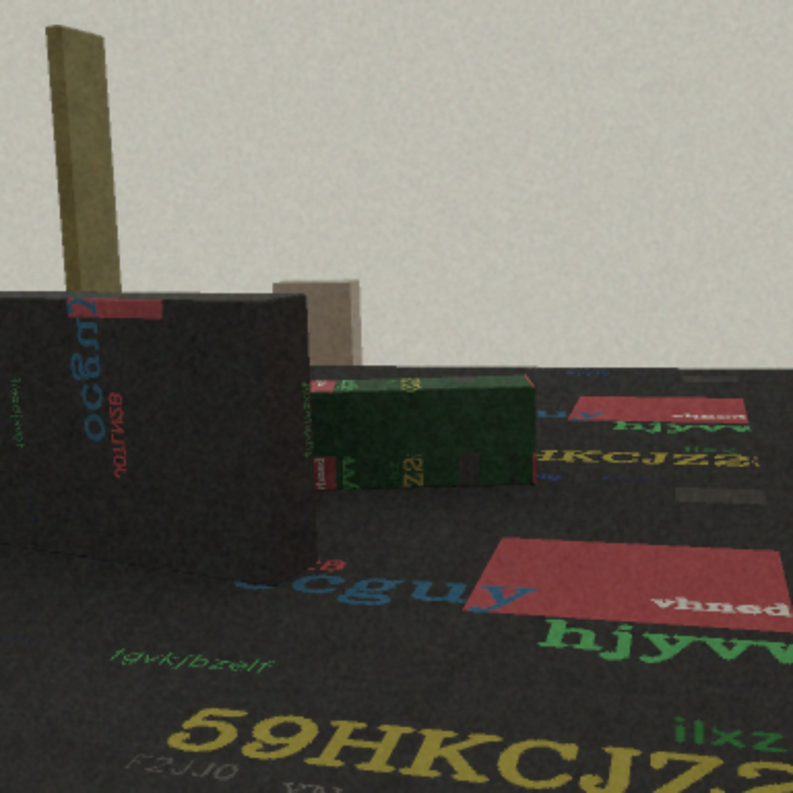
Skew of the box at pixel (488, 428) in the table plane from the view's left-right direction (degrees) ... 0°
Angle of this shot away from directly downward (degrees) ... 80°
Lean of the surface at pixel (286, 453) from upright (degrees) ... 0°
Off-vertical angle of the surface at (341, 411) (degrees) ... 0°
